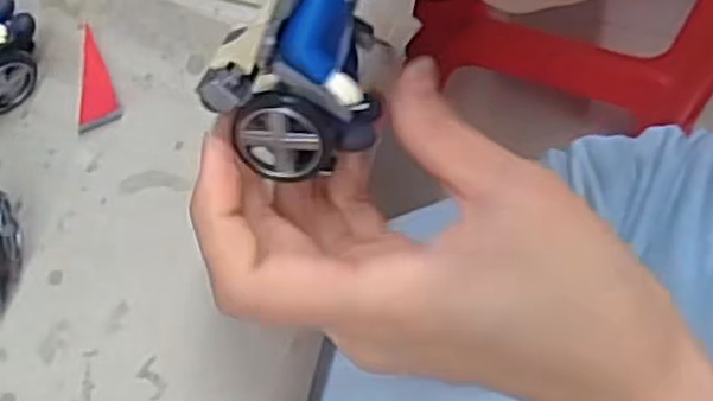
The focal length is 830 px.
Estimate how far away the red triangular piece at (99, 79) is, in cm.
31.9
